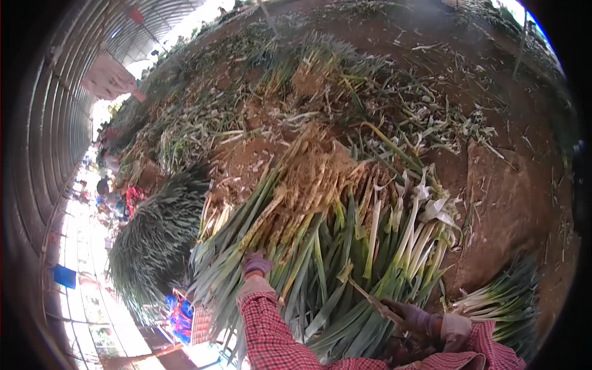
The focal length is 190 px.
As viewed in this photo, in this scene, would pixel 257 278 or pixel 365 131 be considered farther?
pixel 365 131

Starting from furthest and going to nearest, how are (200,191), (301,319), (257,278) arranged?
(200,191)
(301,319)
(257,278)

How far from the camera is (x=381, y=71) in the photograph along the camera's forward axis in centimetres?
168.0

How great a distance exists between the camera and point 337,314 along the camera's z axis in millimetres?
567

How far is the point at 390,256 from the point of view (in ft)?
2.08

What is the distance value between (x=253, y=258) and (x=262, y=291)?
0.515 ft

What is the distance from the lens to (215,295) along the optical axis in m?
0.75

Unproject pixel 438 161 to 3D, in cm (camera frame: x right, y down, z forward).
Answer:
(113.6, -22.7, 120.7)

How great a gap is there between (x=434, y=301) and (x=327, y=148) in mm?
1209

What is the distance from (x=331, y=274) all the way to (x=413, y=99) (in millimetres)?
1791

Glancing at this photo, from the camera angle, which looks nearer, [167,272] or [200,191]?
[167,272]

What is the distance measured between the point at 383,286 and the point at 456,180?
1.23 metres

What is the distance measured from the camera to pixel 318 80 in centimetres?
172.7

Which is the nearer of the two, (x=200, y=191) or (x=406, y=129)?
(x=406, y=129)

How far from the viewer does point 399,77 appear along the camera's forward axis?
163.5cm

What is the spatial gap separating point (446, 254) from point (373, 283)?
19.59 inches

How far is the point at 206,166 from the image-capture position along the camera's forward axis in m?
2.12

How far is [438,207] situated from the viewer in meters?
0.68

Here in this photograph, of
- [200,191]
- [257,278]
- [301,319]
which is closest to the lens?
[257,278]

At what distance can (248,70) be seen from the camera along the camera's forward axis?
8.609ft

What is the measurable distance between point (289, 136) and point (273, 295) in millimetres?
1573

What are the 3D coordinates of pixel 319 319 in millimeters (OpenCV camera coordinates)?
(75, 462, 557)

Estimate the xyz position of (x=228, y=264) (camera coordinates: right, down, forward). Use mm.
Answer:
(-300, 321, 734)
